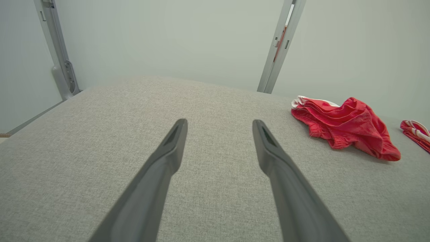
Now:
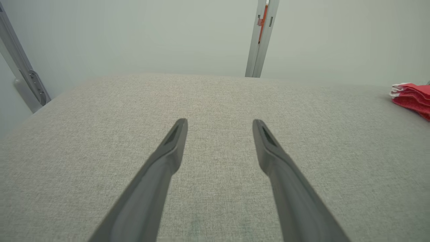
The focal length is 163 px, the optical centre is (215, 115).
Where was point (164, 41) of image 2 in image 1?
[187, 50]
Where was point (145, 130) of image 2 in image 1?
[164, 123]
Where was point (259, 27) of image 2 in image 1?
[275, 48]
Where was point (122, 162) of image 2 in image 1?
[143, 144]
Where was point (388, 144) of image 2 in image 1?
[377, 167]
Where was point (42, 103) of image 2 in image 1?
[71, 91]
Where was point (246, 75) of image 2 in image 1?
[258, 90]
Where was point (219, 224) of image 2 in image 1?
[215, 202]
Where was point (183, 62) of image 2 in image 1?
[202, 71]
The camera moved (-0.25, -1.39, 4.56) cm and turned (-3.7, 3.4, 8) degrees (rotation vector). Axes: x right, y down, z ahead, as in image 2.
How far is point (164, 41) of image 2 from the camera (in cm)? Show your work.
In image 1: (187, 50)
Lens distortion: small
Without the rotation = (187, 50) rotated by (3.7, -3.4, -8) degrees = (166, 42)
Shift in x = 166 − 164 = 2 px, too small to triangulate
Depth by eye ≈ 67.1 cm
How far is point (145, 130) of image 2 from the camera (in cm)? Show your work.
In image 1: (164, 123)
Lens distortion: small
Without the rotation = (164, 123) rotated by (3.7, -3.4, -8) degrees = (154, 120)
Shift in y = 120 − 130 = -10 px
Pixels from centre = 120 − 115 = 5 px
Depth = (focal length × move down − pixels from centre × move ahead) ÷ shift = (163 × (-1.39) − 5 × 4.56) ÷ (-10) = (-226.57 − 22.8) ÷ (-10) = -249.37 ÷ (-10) = 24.9 cm
